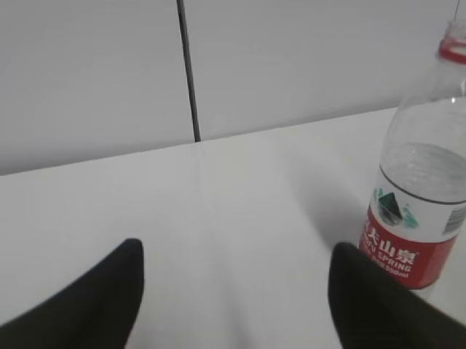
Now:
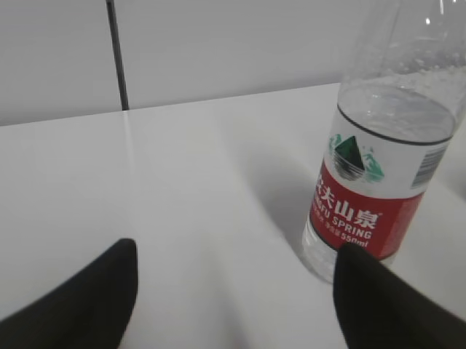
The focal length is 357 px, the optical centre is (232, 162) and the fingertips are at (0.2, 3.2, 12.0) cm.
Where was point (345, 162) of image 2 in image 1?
[387, 211]
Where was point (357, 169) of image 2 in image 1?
[396, 217]
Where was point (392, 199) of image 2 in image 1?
[426, 243]
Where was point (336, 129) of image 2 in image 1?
[379, 183]
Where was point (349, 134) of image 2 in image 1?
[389, 190]
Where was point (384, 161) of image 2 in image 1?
[418, 214]
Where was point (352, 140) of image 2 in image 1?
[392, 195]
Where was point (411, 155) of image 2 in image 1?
[440, 212]
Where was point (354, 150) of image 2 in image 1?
[393, 203]
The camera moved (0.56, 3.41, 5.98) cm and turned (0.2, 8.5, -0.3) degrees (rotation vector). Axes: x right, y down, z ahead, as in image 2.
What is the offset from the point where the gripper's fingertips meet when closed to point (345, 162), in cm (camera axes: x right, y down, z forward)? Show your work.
Match in image 1: (387, 211)
Lens distortion: small
Without the rotation = (387, 211) rotated by (-0.2, -8.5, 0.3) degrees = (327, 210)
Parallax in y = 210 − 162 = 48 px
Pixels from centre = 210 − 162 = 48 px
Depth = (focal length × move down − pixels from centre × move ahead) / parallax = (357 × 3.41 − 48 × 5.98) / 48 = (1217.37 − 287.04) / 48 = 930.33 / 48 = 19.4 cm
Right of the camera = (x − centre x) × depth / focal length = (345 − 232) × 19.4 / 357 = 6.1 cm
Down from the camera = (y − centre y) × depth / focal length = (162 − 162) × 19.4 / 357 = 0.0 cm
From the fingertips = (right, down, depth) − fingertips = (6.1, 0.0, 19.4) − (0.2, 3.2, 12.0) = (5.9, -3.2, 7.4) cm
Would the fingertips close on that exact spot? no
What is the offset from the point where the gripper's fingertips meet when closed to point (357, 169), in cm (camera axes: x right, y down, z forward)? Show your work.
Match in image 1: (396, 217)
Lens distortion: small
Without the rotation = (396, 217) rotated by (-0.2, -8.5, 0.3) degrees = (335, 216)
Parallax in y = 216 − 169 = 47 px
Pixels from centre = 216 − 162 = 54 px
Depth = (focal length × move down − pixels from centre × move ahead) / parallax = (357 × 3.41 − 54 × 5.98) / 47 = (1217.37 − 322.92) / 47 = 894.45 / 47 = 19.0 cm
Right of the camera = (x − centre x) × depth / focal length = (357 − 232) × 19.0 / 357 = 6.7 cm
Down from the camera = (y − centre y) × depth / focal length = (169 − 162) × 19.0 / 357 = 0.4 cm
From the fingertips = (right, down, depth) − fingertips = (6.7, 0.4, 19.0) − (0.2, 3.2, 12.0) = (6.5, -2.8, 7.0) cm
Would the fingertips close on that exact spot? no
